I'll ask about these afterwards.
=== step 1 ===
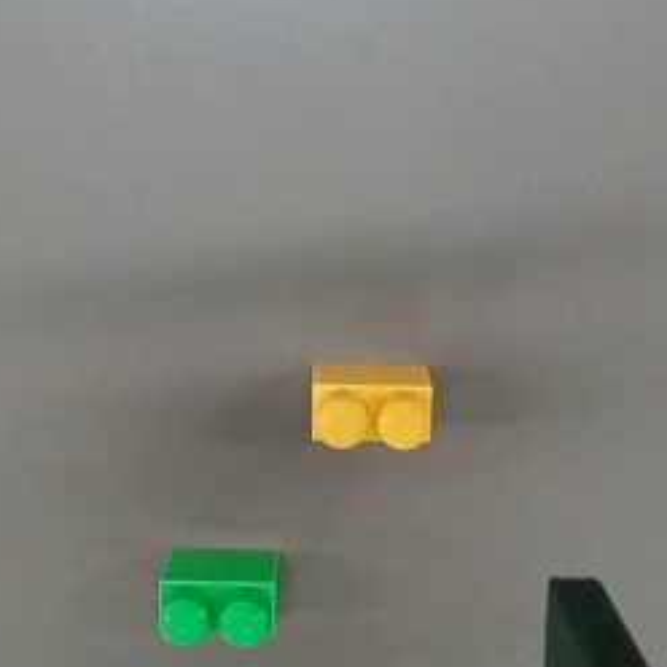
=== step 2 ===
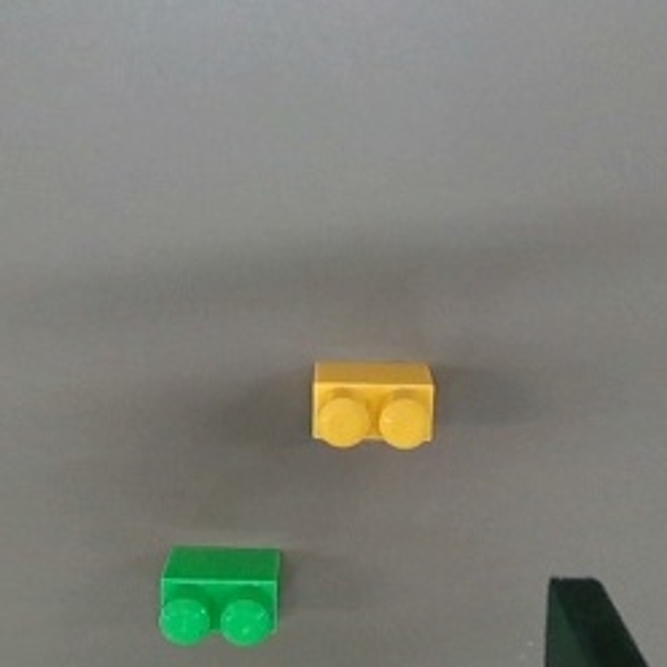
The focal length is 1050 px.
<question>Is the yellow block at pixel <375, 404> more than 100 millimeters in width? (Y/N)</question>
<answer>N.</answer>
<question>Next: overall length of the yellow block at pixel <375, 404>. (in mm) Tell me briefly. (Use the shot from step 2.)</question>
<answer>62 millimeters.</answer>
